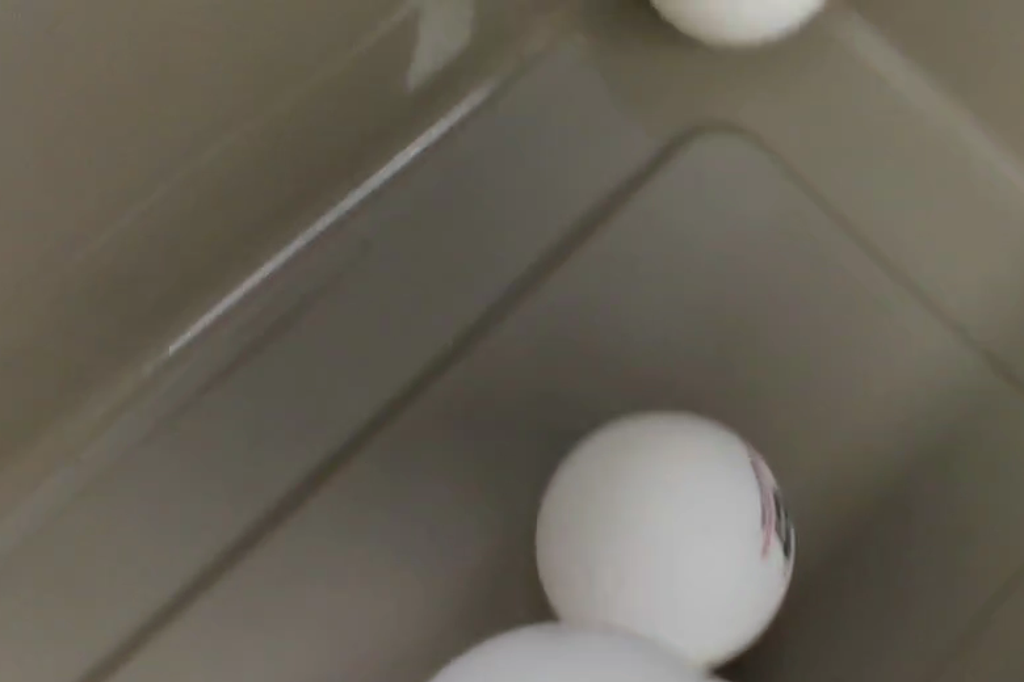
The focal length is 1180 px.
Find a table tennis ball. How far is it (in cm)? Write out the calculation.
Location: (666, 546)
Opposite edges: (546, 490), (790, 571)
Span in pixels = sqrt((790 - 546)^2 + (571 - 490)^2) = 257 px
Physical span: about 3.7 cm
Depth = focal length * physical span / span in pixels = 1180 * 3.7 / 257 = 17.0 cm
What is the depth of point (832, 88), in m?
0.226
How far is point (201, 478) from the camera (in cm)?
19.1
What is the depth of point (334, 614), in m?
0.188
